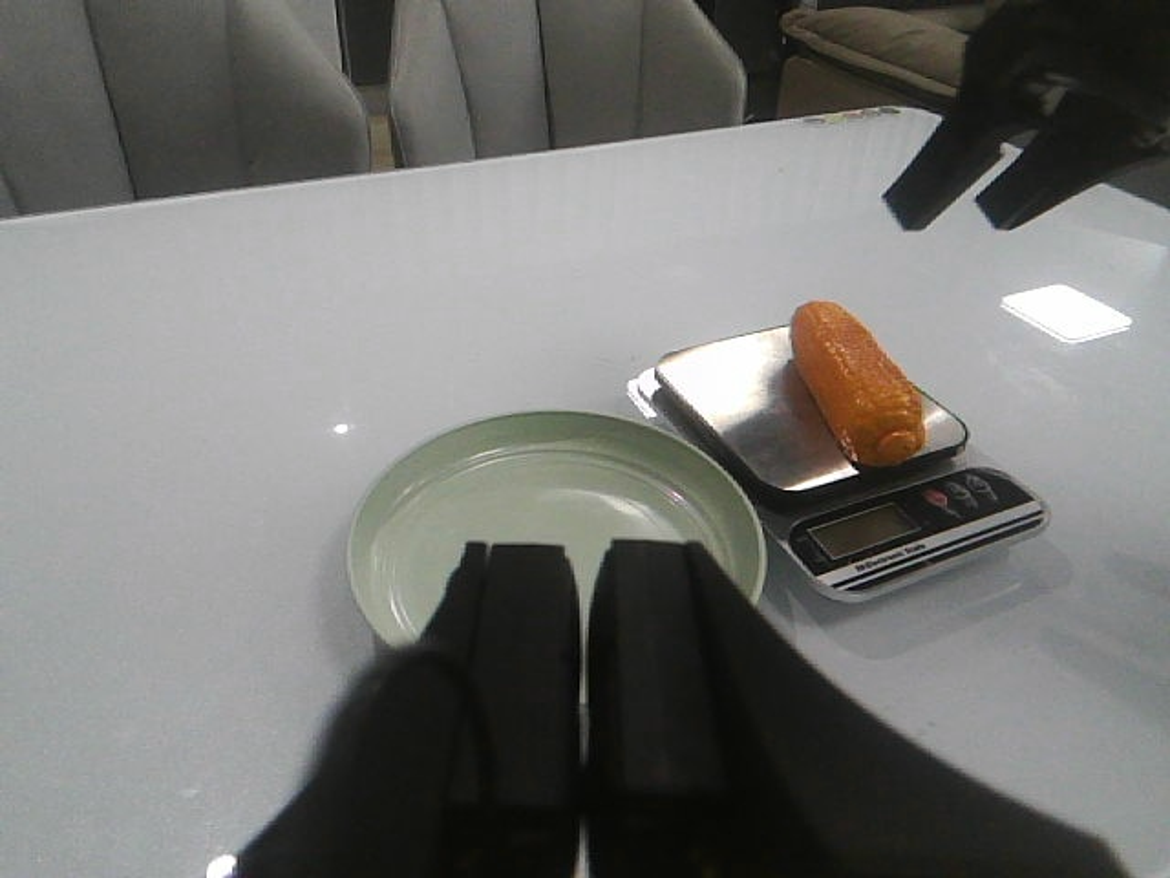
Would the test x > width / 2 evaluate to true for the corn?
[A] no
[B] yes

B

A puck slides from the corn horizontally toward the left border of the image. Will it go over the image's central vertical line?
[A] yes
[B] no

A

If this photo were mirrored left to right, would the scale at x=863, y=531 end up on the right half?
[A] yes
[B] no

B

